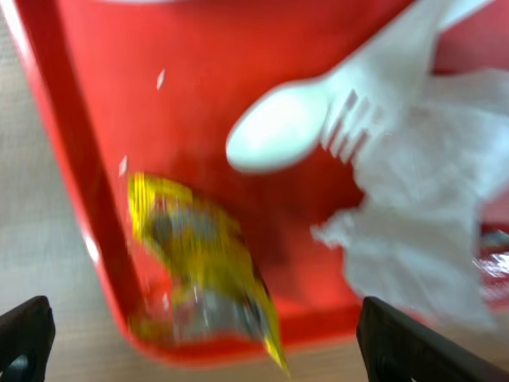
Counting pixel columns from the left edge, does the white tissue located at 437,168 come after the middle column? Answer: yes
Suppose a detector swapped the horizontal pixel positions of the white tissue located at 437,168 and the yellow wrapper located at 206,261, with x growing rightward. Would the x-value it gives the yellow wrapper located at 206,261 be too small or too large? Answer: too large
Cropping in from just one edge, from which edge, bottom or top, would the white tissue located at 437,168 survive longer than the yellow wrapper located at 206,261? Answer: bottom
